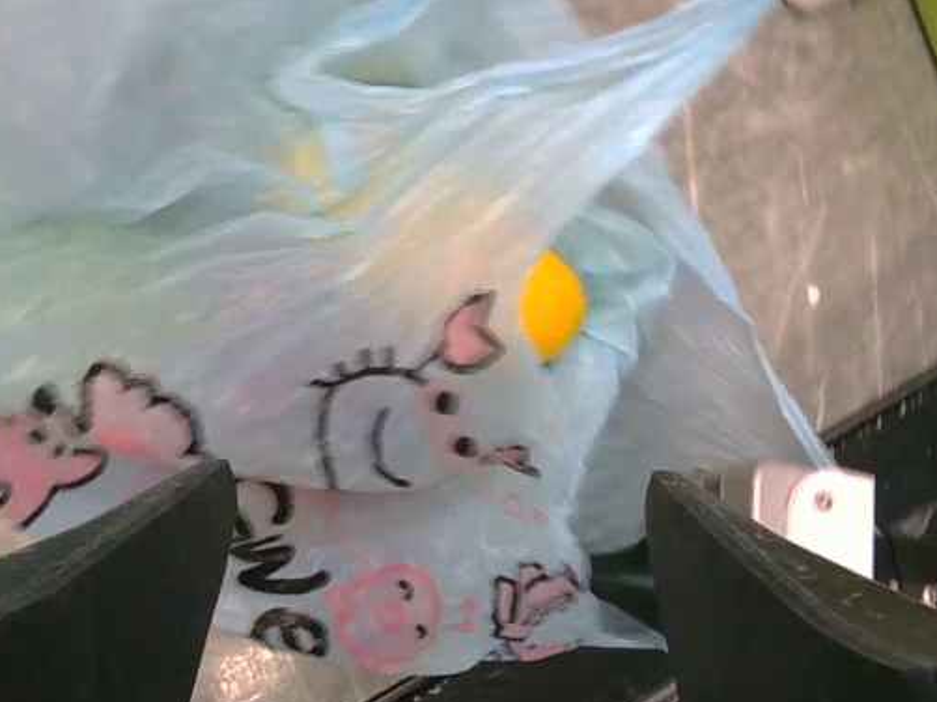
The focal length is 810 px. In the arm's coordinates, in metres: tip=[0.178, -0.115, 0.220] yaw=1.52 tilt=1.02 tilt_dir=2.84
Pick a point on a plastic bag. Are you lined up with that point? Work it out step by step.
Plastic bag: pixel (400, 140)
Going straight down, the gripper lands at: (273, 467)
Offset right in the image ≈ 0.006 m
Offset up in the image ≈ 0.084 m
Image right, in the arm's axes = (cos(yaw), sin(yaw)) = (cos(1.52), sin(1.52)) = (0.051, 0.999)
Image up, in the arm's axes = (-sin(yaw), cos(yaw)) = (-0.999, 0.051)
Move = offset right × image right + offset up × image up = 0.006 × (0.051, 0.999) + 0.084 × (-0.999, 0.051) = (-0.084, 0.010) m
New position = tip + move = (0.178, -0.115) + (-0.084, 0.010) = (0.094, -0.105) m
Distance to move = √((-0.084)² + 0.010²) = 0.085 m
Lined up (within 0.02 m)? 0.085 ≥ 0.02, so no
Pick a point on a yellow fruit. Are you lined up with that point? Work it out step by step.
Yellow fruit: pixel (553, 292)
Going straight down, the gripper lands at: (273, 467)
Offset right in the image ≈ 0.081 m
Offset up in the image ≈ 0.063 m
Image right, in the arm's axes = (cos(yaw), sin(yaw)) = (cos(1.52), sin(1.52)) = (0.051, 0.999)
Image up, in the arm's axes = (-sin(yaw), cos(yaw)) = (-0.999, 0.051)
Move = offset right × image right + offset up × image up = 0.081 × (0.051, 0.999) + 0.063 × (-0.999, 0.051) = (-0.059, 0.084) m
New position = tip + move = (0.178, -0.115) + (-0.059, 0.084) = (0.119, -0.031) m
Distance to move = √((-0.059)² + 0.084²) = 0.103 m
Lined up (within 0.02 m)? 0.103 ≥ 0.02, so no
